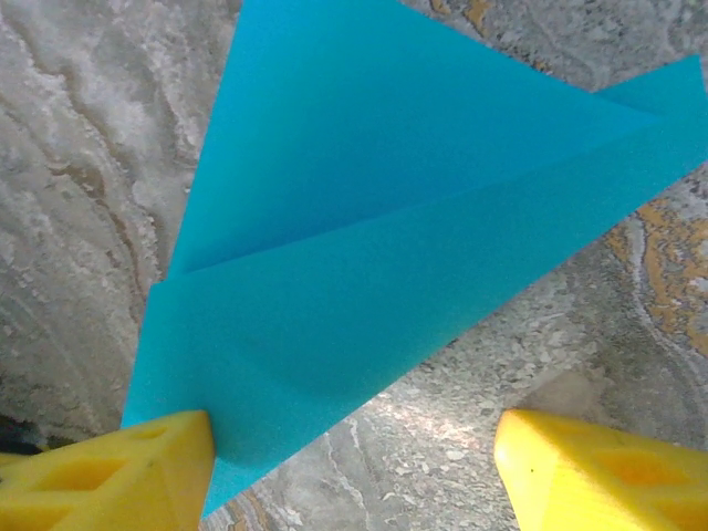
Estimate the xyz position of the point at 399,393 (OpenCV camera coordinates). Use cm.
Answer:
(1.0, 2.8, 9.6)

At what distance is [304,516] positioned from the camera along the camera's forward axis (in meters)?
0.113

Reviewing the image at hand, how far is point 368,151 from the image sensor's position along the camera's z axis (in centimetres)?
7.6

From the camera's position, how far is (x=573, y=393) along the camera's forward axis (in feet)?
0.283

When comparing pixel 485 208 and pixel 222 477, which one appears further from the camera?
pixel 222 477

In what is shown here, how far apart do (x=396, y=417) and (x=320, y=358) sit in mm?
26

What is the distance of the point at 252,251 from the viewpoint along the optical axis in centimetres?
8.4

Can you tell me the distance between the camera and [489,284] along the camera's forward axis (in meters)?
0.079

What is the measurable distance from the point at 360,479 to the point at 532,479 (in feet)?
0.137

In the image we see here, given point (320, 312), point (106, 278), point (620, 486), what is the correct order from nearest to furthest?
point (620, 486), point (320, 312), point (106, 278)

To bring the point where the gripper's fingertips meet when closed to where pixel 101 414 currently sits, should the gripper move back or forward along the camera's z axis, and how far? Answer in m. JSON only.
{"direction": "forward", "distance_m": 0.026}

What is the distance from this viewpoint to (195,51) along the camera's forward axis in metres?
0.084

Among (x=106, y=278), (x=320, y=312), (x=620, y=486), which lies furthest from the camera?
(x=106, y=278)

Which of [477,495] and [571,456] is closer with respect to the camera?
[571,456]

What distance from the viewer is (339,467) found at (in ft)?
0.345

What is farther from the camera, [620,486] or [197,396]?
[197,396]

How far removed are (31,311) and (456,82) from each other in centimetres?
12.0

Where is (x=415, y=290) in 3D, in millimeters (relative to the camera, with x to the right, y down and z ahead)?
(11, 4, 79)

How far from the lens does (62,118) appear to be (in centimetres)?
9.5

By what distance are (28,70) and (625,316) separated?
0.134 m

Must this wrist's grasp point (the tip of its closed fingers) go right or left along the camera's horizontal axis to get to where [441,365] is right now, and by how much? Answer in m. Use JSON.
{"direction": "right", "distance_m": 0.017}

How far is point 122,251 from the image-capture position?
0.334ft

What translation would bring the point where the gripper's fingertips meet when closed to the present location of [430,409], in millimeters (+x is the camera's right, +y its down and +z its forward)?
(16, -4, 2)

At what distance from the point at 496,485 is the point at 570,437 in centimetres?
3.0

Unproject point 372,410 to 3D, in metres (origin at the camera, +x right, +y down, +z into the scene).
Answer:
(0.004, 0.033, 0.098)

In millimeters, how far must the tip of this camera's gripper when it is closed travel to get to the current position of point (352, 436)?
10

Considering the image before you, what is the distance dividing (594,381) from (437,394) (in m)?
0.031
